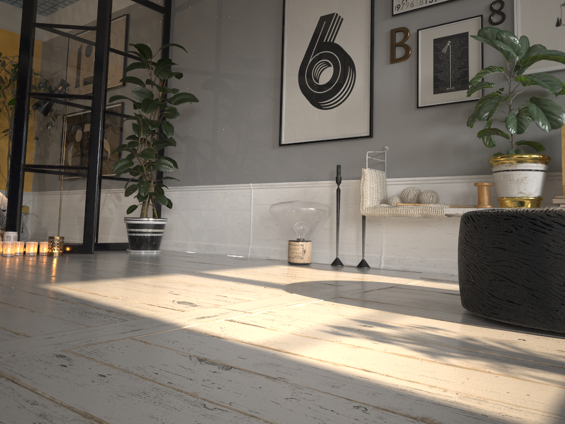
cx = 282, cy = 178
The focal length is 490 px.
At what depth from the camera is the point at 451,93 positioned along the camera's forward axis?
10.0ft

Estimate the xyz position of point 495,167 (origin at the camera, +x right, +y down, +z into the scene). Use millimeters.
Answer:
(1130, -62, 2587)

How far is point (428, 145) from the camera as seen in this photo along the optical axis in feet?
10.3

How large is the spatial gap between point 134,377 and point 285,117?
3.11m

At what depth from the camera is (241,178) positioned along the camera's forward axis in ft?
13.5

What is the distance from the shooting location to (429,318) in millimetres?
1520

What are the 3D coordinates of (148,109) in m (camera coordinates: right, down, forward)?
(-1.04, -0.54, 3.81)

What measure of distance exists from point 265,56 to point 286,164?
96 centimetres

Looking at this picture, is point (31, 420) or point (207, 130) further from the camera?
point (207, 130)

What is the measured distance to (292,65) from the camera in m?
3.85

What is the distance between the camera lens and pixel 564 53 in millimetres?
2466

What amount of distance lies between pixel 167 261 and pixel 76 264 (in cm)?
59

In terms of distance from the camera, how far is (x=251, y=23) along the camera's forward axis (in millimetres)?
4203

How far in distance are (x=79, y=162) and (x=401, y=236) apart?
2.45 metres

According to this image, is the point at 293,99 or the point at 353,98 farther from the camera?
the point at 293,99

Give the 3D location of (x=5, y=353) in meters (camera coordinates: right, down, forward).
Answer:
(-0.57, 0.36, 1.01)

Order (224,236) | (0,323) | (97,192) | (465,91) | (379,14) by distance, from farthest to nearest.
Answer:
(224,236) → (97,192) → (379,14) → (465,91) → (0,323)

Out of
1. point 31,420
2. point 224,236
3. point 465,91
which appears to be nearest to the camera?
point 31,420

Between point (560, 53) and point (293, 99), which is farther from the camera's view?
point (293, 99)

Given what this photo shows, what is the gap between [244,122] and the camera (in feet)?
13.6

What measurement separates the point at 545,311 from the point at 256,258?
9.05ft

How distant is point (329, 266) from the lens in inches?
128

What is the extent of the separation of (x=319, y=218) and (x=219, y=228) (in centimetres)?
127
